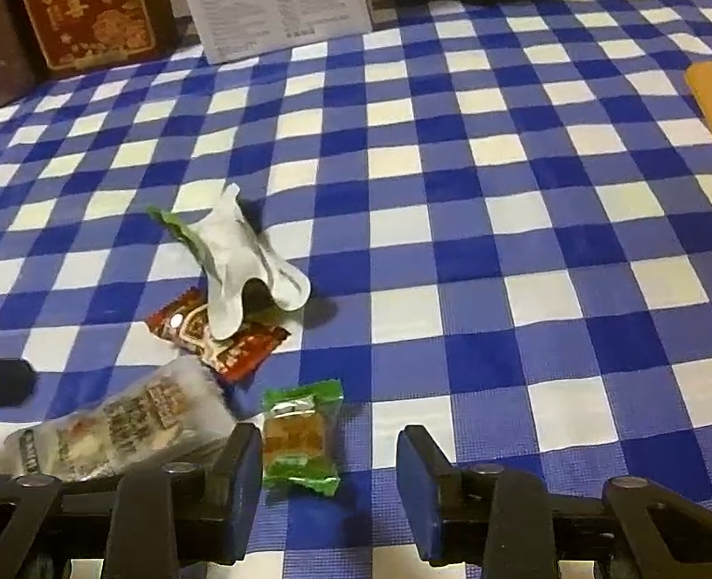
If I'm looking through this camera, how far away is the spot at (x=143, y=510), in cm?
7.9 centimetres
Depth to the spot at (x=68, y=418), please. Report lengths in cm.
21.8 centimetres
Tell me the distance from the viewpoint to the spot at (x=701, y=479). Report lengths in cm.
18.1 centimetres
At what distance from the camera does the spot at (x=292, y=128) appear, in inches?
15.0 inches
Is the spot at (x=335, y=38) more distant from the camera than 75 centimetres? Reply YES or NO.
NO
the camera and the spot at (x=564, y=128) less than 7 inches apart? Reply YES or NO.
NO
